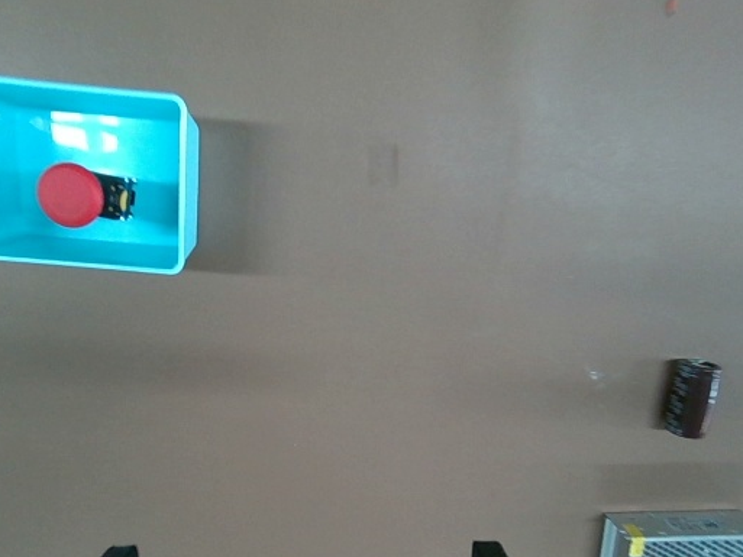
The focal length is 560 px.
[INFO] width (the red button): 3.8cm
